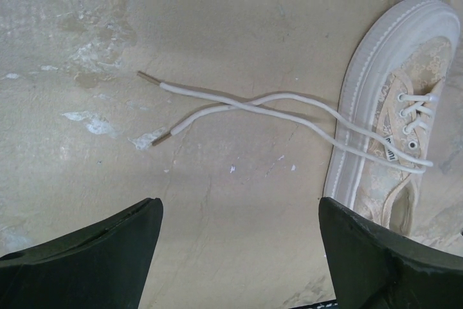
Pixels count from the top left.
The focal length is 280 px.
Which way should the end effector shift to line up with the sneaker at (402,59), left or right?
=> right
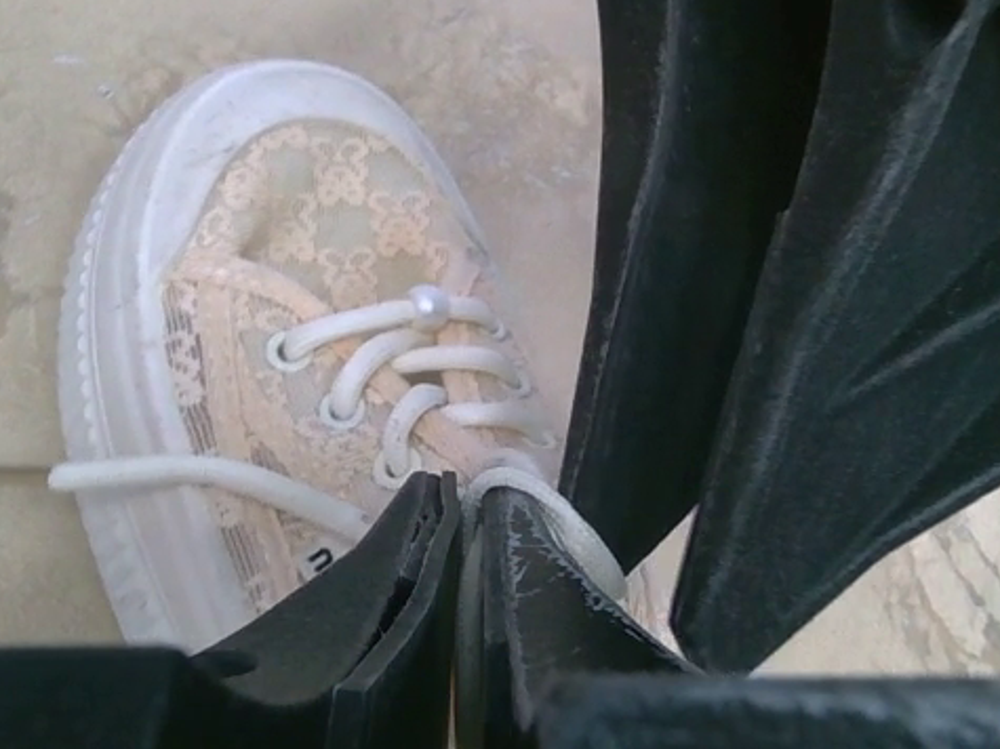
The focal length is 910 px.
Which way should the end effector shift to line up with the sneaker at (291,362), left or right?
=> left
